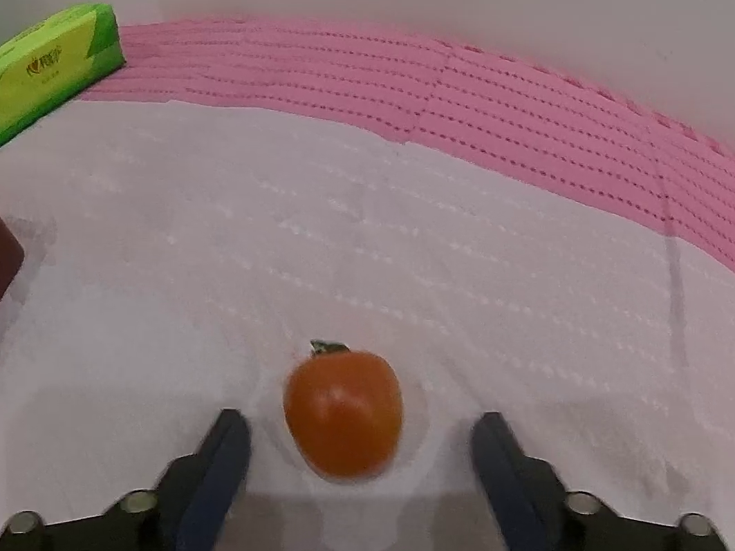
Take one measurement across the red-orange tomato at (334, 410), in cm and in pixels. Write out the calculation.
Actual span ≈ 3.0 cm
Opposite edges: (283, 410), (402, 410)
Apparent span = 402 − 283 = 119 px
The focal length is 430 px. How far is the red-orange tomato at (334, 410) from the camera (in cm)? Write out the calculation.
Depth = focal length × actual span ÷ apparent span = 430 × 3.0 ÷ 119 = 10.8 cm
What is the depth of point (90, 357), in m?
0.134
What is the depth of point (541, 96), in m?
0.236
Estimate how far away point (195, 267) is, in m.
0.157
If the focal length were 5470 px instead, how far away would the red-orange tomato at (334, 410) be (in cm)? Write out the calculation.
Depth = focal length × actual span ÷ apparent span = 5470 × 3.0 ÷ 119 = 137.9 cm
